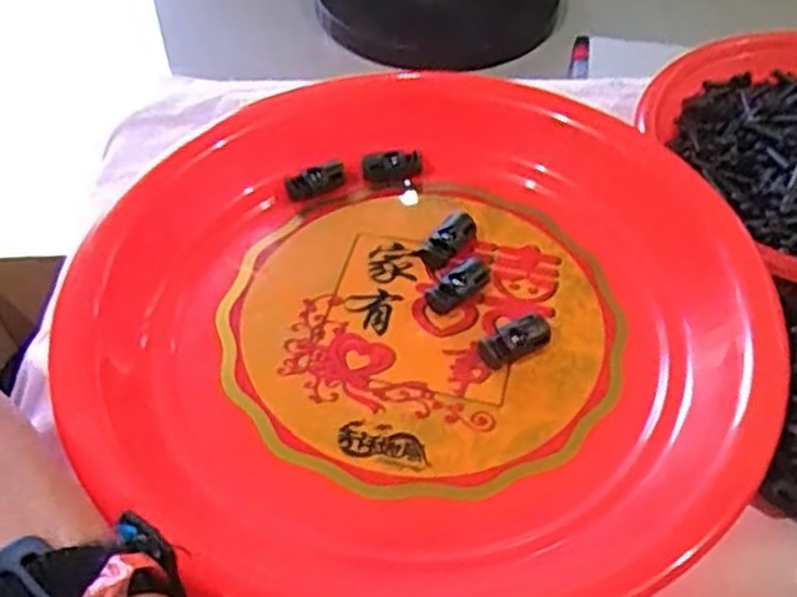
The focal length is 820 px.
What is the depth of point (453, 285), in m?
0.324
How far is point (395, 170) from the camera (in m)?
0.366
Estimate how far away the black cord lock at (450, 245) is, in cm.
34.1
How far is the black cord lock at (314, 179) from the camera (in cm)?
36.7
